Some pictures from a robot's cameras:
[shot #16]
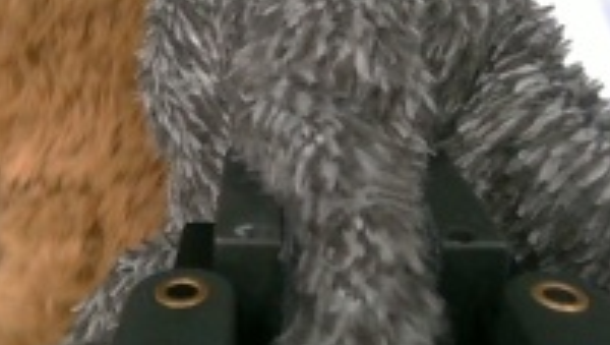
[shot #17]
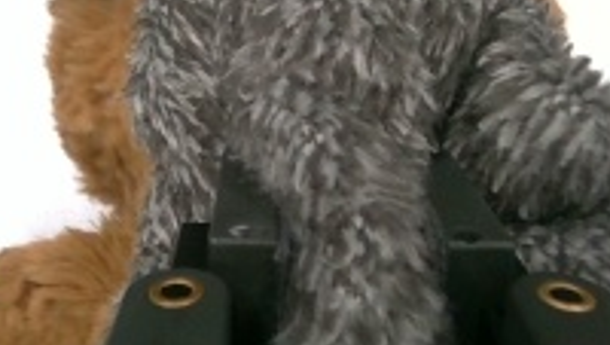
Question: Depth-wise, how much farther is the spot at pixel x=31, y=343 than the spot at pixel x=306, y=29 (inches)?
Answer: About 1.9 in.

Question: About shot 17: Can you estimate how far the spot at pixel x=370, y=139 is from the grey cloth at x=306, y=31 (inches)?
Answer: About 0.7 in.

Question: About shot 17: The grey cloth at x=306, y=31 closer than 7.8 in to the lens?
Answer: Yes.

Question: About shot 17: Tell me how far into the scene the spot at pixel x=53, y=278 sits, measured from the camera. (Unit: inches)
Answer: About 6.1 in.

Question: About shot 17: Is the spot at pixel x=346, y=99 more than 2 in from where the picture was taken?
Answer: Yes.

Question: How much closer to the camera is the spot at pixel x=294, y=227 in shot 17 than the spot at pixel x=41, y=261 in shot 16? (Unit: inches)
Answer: 3.2 in.

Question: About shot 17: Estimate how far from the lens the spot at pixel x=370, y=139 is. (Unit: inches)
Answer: About 3.4 in.

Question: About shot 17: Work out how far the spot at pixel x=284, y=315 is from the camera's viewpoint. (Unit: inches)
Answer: About 3.0 in.

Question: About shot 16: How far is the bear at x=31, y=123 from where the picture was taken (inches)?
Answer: About 6.6 in.

